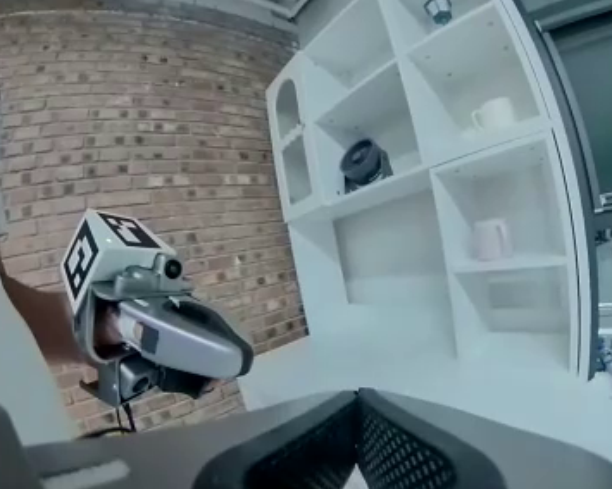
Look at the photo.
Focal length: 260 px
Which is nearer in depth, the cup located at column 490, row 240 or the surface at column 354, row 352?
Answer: Going with the cup located at column 490, row 240.
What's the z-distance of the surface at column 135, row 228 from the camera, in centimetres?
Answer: 25.6 centimetres or so.
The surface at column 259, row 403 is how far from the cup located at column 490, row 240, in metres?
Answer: 0.798 metres or so.
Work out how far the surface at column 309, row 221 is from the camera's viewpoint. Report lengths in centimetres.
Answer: Around 116.5 centimetres.
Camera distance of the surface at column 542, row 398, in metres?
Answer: I'd say 0.304 metres.
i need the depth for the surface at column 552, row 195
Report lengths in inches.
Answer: 21.5 inches or so.
